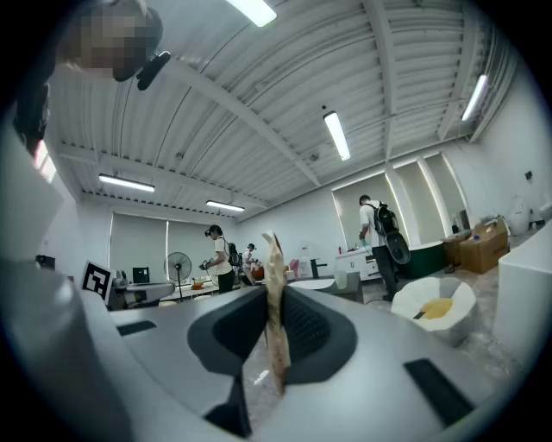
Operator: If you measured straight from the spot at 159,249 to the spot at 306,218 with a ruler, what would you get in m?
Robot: 4.92 m
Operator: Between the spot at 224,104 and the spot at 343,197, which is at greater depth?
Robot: the spot at 343,197
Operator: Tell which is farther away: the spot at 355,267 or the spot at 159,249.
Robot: the spot at 159,249
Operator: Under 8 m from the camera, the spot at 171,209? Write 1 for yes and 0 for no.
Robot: 1
